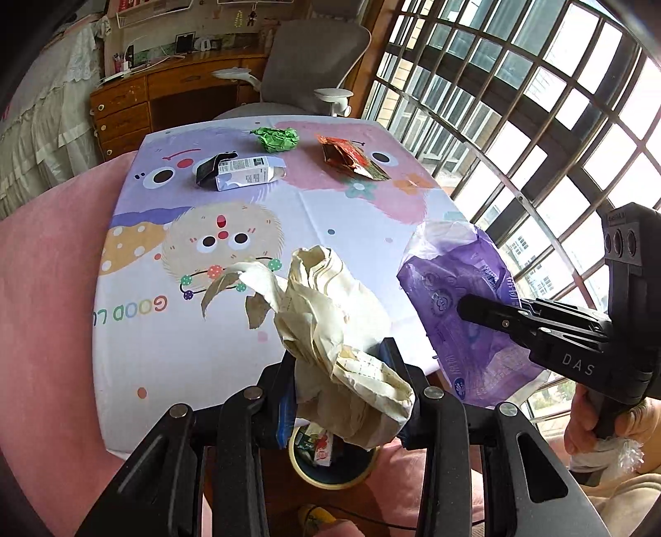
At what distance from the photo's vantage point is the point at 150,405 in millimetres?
182

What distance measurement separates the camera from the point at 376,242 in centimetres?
36.7

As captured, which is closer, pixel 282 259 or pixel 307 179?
pixel 282 259

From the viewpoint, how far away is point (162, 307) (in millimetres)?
239

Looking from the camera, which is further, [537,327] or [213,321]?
[213,321]

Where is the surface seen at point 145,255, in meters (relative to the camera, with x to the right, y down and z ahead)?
(-0.258, -0.037, 0.265)

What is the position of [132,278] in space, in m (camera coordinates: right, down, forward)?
(-0.261, -0.006, 0.244)

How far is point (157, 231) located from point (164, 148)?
0.878 ft

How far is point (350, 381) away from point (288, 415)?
0.024m

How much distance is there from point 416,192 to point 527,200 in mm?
374

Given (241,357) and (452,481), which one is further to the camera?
(241,357)

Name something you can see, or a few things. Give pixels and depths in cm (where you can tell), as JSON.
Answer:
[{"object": "barred window", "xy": [537, 124]}, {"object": "white carton", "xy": [244, 172], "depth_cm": 34.5}, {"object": "purple plastic bag", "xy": [441, 283], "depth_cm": 15.9}, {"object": "wooden desk", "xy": [132, 108]}, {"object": "grey office chair", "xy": [314, 62]}, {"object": "green paper ball", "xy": [276, 139], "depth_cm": 41.5}]

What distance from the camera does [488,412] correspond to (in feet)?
0.220

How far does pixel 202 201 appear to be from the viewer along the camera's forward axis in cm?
33.4

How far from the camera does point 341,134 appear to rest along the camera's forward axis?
1.815ft

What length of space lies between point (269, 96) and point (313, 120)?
72.4cm

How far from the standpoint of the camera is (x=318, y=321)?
8.8 centimetres

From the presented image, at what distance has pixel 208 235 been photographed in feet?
1.000
